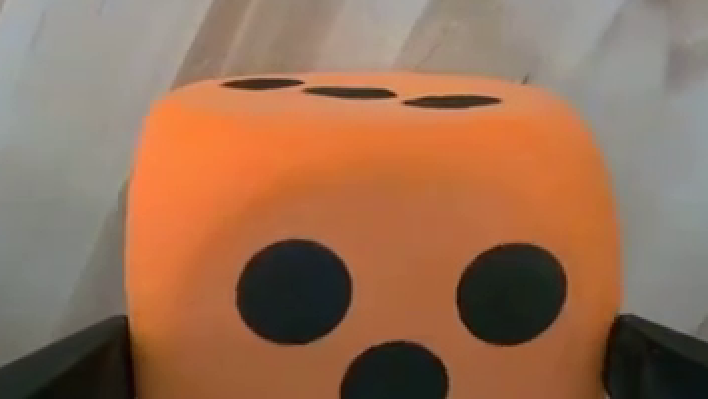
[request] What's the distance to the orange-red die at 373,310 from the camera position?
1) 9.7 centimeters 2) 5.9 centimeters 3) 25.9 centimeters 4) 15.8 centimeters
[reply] 1
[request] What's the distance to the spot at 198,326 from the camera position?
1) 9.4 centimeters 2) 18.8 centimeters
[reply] 1
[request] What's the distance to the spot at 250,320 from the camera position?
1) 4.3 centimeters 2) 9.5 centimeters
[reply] 2
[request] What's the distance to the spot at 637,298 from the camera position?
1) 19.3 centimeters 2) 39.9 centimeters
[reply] 1
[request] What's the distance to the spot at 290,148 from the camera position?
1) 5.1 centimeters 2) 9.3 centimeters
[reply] 2
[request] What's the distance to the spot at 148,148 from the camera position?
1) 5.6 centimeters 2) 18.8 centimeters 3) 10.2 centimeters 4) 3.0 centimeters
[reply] 3
